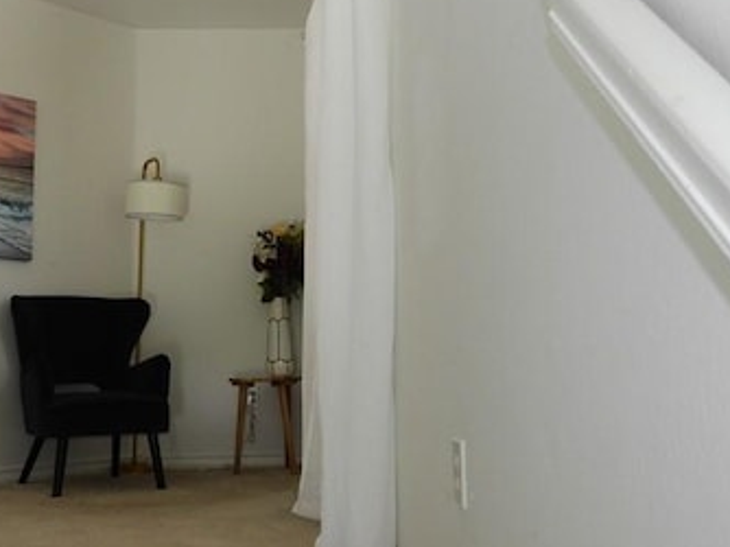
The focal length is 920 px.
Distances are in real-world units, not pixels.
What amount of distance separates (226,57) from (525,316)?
4079 millimetres

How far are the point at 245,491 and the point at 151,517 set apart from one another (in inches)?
27.4

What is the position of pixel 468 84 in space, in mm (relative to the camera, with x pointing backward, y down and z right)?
(-1572, -322, 175)

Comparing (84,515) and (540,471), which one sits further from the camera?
(84,515)

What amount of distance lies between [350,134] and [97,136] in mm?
2711

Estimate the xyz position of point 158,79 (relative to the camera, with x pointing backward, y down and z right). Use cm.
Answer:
(-495, -106, -114)

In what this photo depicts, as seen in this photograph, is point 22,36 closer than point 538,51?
No

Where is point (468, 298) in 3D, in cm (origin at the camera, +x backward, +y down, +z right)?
(-159, 4, 17)

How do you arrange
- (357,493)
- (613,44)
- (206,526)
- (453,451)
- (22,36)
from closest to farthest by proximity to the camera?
(613,44)
(453,451)
(357,493)
(206,526)
(22,36)

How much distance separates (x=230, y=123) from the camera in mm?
5011

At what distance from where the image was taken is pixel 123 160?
15.8 feet

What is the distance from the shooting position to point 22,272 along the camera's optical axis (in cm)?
432

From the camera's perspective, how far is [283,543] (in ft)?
9.08

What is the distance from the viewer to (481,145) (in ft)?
4.90

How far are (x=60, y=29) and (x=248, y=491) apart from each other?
2490 millimetres

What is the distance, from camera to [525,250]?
1279 millimetres

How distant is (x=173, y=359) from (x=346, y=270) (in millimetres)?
2678

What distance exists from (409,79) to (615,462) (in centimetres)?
126

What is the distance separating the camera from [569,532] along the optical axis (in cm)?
113

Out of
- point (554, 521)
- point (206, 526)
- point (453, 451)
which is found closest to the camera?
point (554, 521)

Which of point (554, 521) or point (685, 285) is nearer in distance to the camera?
point (685, 285)

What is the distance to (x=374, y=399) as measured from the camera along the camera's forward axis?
2.23m

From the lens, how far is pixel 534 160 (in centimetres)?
124
